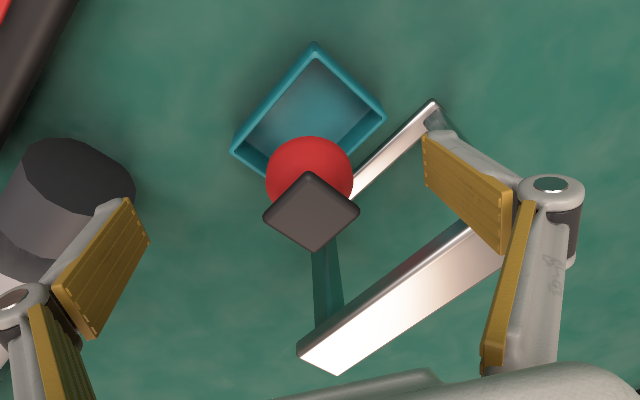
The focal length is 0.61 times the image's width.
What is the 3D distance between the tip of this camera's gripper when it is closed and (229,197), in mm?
109

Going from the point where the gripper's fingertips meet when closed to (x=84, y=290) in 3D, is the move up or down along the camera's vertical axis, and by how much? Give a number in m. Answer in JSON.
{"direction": "down", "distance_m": 0.032}

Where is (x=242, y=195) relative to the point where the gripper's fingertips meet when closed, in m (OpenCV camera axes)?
(-0.037, 0.000, 0.099)

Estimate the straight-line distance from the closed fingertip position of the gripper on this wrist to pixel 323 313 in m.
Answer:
0.076

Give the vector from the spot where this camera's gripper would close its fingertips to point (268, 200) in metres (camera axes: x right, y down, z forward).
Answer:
(-0.020, 0.003, 0.102)

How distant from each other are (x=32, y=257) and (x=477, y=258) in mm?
258

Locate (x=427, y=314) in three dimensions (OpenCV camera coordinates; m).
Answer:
(0.049, 0.052, 0.181)

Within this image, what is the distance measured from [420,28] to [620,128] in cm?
15.2

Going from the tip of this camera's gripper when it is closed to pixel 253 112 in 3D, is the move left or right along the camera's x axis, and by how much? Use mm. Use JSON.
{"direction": "left", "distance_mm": 23}

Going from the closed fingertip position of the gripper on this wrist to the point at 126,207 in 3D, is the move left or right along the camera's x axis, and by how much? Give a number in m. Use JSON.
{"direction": "left", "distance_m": 0.066}

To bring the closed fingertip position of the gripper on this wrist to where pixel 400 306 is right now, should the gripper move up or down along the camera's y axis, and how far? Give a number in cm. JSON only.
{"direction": "down", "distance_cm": 5.0}

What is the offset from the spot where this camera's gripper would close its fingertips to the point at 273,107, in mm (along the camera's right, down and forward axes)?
(-12, -51, 61)

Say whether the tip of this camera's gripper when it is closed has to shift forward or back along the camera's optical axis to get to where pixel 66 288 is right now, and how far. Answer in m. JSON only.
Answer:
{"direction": "back", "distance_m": 0.050}

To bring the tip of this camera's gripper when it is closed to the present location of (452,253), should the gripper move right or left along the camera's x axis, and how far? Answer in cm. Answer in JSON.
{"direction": "right", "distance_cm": 6.9}

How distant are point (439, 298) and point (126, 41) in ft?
0.670

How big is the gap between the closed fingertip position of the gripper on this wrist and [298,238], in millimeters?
21

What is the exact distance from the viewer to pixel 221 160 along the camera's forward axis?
25.5 centimetres

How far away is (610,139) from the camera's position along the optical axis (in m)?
0.261

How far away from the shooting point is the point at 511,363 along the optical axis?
75 millimetres

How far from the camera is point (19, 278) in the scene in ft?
0.768
